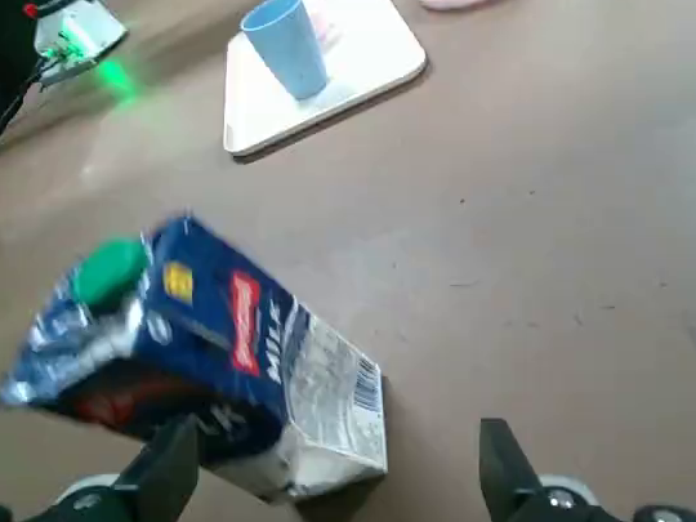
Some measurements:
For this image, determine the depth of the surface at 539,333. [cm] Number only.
31.4
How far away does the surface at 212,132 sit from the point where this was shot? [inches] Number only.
26.8
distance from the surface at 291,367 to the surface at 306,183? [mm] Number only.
304
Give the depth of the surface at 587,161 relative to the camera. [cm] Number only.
38.5
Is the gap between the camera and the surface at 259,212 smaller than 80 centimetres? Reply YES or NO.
YES.
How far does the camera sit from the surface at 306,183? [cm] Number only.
51.8
